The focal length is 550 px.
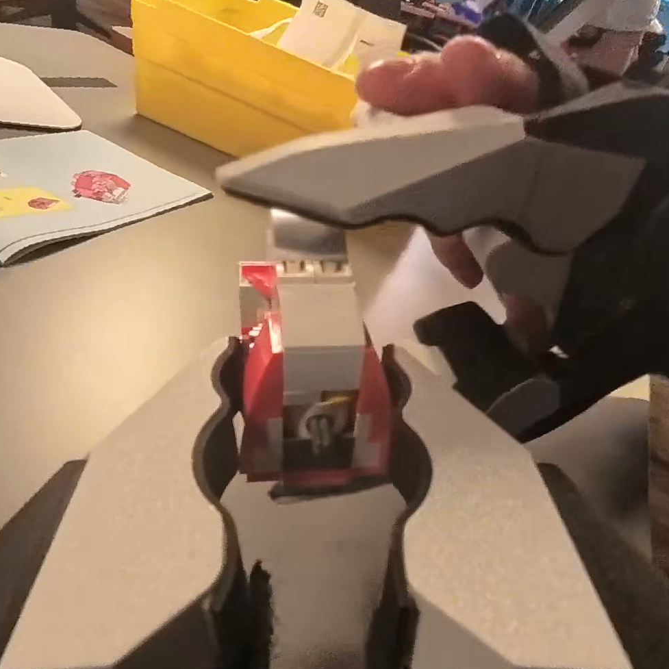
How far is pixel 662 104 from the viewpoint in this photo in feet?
0.446

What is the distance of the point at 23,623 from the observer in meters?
0.062

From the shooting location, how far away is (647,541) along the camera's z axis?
272 mm

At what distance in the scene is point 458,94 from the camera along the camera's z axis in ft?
0.581

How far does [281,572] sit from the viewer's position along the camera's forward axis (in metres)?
0.189

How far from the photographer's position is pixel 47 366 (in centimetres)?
23.4

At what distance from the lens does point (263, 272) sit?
0.146 m
